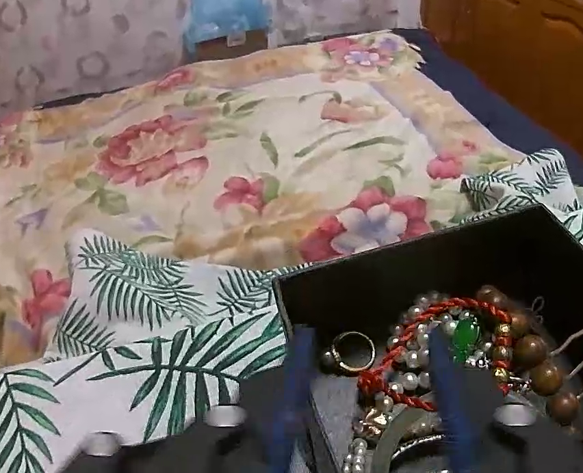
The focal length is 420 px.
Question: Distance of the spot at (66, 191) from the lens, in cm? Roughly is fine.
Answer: 82 centimeters

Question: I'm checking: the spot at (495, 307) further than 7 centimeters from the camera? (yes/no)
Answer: Yes

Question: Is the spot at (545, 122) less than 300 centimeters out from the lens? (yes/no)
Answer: Yes

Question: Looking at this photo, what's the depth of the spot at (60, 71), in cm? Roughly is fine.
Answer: 160 centimeters

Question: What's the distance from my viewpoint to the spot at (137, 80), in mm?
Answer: 1763 millimeters

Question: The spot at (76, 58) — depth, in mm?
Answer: 1595 millimeters

